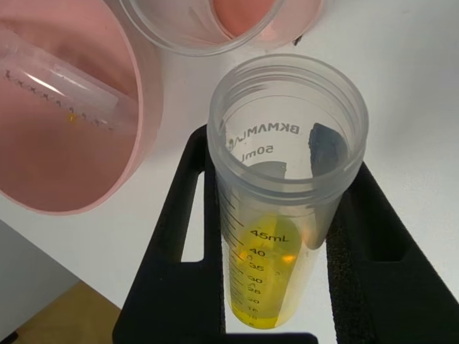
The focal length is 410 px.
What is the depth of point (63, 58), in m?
0.30
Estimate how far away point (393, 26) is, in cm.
24.0
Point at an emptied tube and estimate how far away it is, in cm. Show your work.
Pixel: (55, 88)
Opposite edges: (50, 100), (71, 65)
Apparent span = √((71 - 50)² + (100 - 65)²) = 41 px
True span ≈ 2.8 cm
Distance = focal length · true span / apparent span = 410 · 2.8 / 41 = 28.0 cm
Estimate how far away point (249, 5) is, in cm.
26.1
